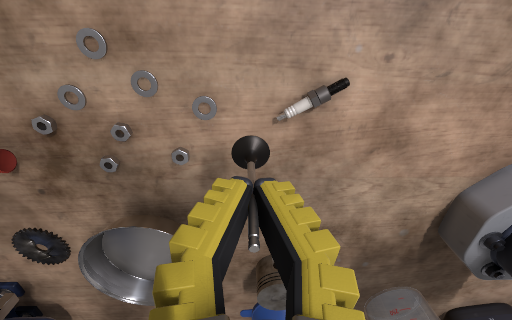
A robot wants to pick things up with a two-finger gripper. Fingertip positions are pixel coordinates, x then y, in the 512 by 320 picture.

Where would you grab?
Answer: [[163, 146], [199, 162]]

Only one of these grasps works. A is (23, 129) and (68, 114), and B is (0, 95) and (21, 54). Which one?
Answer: A

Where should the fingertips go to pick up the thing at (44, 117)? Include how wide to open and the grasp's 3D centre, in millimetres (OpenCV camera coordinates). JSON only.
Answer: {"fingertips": [[29, 105], [63, 140]], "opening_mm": 40, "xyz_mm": [-207, -36, 236]}

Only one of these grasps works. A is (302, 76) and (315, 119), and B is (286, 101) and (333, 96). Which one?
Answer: A

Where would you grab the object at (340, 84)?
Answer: [[303, 79], [316, 116]]

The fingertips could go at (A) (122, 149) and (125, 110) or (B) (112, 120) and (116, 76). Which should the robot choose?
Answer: A

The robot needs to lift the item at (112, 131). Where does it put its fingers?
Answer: [[106, 115], [139, 144]]

